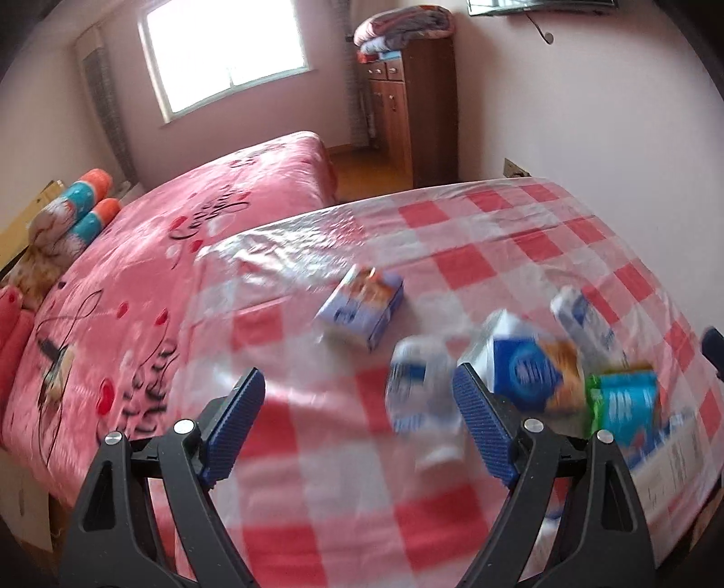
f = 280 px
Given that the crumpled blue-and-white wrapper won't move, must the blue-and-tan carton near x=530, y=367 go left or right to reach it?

Left.

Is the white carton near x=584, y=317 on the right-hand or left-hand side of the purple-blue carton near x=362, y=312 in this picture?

Right.

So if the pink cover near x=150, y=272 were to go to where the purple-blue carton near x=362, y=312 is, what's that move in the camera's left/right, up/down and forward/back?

57.3 centimeters to the right, then 7.8 centimeters down, then 37.1 centimeters back.

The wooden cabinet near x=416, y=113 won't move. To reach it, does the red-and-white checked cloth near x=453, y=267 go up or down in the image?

Up.

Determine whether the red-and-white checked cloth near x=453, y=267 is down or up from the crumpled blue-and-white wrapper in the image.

Up.

